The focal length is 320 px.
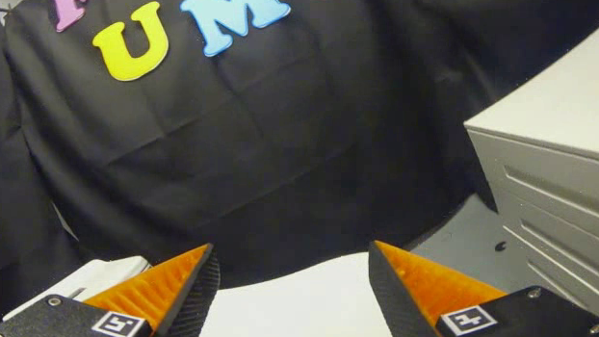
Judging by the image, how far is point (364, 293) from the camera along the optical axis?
46.8 cm

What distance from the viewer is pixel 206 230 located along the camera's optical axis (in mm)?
1154

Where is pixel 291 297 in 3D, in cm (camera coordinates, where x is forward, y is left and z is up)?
(54.1, 1.3, -27.5)

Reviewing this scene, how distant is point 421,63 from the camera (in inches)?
40.94

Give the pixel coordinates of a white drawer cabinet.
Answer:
(587, 190)

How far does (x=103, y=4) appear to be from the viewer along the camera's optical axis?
0.893 metres

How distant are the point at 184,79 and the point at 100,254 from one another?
2.914ft

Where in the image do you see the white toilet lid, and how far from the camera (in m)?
(289, 333), 0.459 m

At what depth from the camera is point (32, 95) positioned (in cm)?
89.0

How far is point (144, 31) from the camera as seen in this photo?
94.6cm

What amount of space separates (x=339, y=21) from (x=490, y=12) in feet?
1.805

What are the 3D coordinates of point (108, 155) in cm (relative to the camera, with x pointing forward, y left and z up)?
(102.1, 70.5, 2.7)

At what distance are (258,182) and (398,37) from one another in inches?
31.81

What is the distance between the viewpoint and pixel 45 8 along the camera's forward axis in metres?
0.846

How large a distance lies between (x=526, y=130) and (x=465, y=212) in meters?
1.030

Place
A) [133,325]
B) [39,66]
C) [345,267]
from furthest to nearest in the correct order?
[39,66] → [345,267] → [133,325]

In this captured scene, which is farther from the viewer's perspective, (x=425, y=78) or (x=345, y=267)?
(x=425, y=78)

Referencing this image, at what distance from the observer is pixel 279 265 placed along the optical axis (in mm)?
1236

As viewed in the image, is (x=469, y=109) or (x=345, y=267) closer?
(x=345, y=267)
